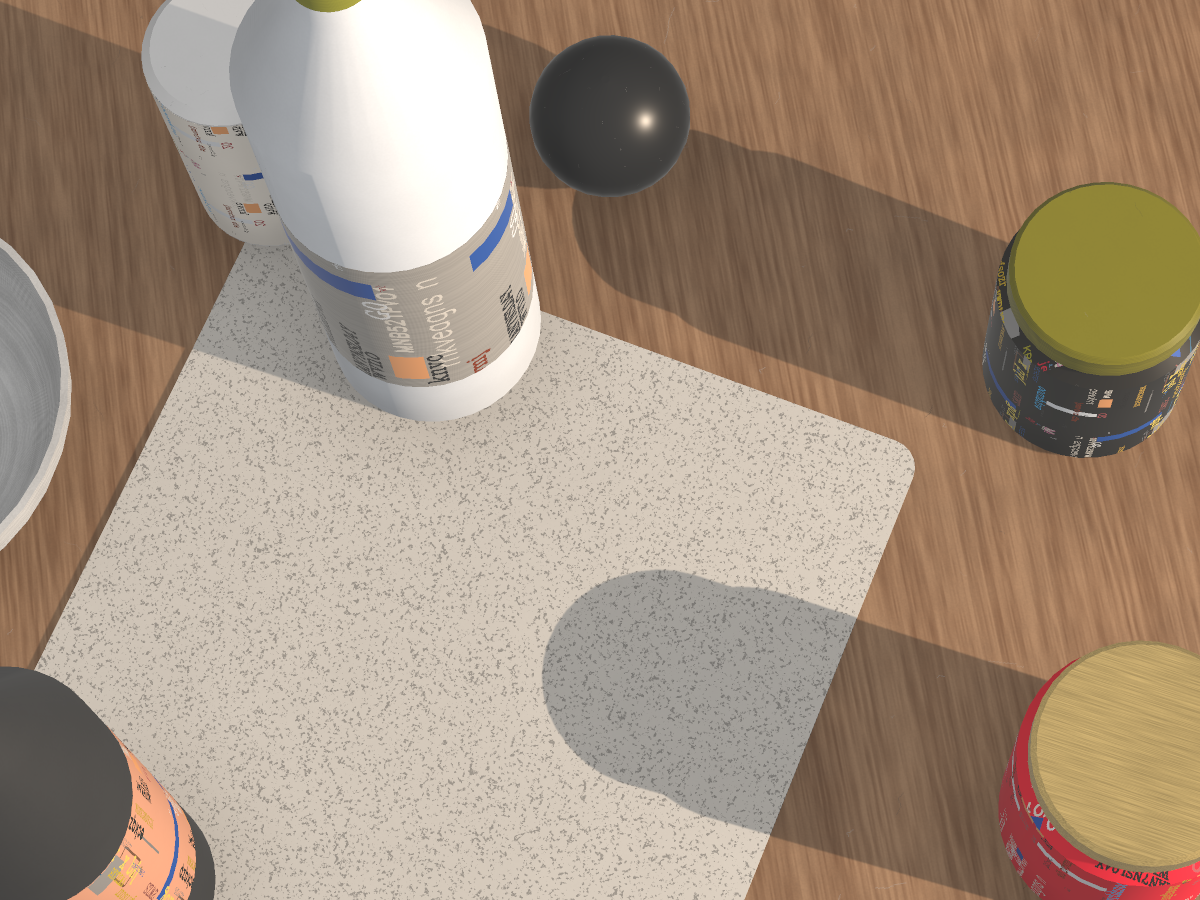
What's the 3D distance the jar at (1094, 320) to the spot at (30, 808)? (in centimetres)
42.8 cm
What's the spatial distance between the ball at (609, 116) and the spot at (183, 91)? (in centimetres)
17.2 cm
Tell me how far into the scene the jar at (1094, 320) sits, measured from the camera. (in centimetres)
103.6 cm
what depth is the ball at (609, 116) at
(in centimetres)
111.9 cm
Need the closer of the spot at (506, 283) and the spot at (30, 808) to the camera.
The spot at (30, 808)
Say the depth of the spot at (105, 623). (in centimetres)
112.4 cm
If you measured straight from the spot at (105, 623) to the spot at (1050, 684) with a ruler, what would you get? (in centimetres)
38.2 cm
